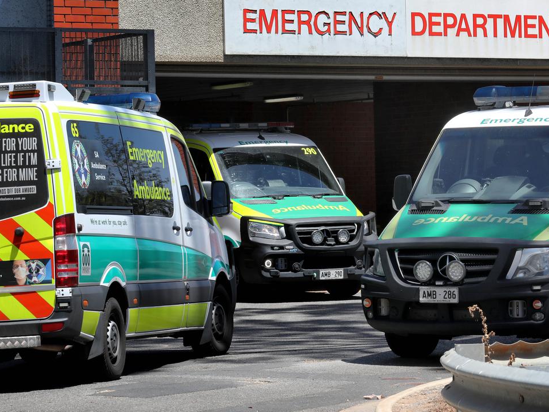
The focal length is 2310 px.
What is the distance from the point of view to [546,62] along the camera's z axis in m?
38.4

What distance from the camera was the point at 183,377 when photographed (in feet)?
59.2

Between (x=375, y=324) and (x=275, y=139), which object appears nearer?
(x=375, y=324)

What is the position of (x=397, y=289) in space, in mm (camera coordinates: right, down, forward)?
(992, 670, 18635)

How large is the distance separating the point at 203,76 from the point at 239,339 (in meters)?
12.7

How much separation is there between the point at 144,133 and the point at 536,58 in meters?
19.5

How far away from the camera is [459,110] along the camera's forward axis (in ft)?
143

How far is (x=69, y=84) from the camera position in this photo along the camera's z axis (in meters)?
29.6

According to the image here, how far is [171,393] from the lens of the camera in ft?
53.3

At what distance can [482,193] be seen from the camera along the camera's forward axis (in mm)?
19751

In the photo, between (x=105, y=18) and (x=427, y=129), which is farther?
(x=427, y=129)

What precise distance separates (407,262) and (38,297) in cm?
381

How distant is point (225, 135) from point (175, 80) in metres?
9.74

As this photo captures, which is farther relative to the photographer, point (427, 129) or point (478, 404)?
point (427, 129)

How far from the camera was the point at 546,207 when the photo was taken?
18.8 metres

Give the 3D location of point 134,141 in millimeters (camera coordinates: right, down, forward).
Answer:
(-1138, -522, 18756)

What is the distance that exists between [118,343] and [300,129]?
4342 centimetres

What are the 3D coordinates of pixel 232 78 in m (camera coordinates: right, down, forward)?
(-0.69, -2.09, 38.09)

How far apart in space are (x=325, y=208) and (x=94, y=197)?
14410 millimetres

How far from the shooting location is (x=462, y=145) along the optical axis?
20.7 m

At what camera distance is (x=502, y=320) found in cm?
1788

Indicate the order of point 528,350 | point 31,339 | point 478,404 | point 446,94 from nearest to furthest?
1. point 478,404
2. point 528,350
3. point 31,339
4. point 446,94

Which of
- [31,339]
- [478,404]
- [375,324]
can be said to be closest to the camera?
[478,404]
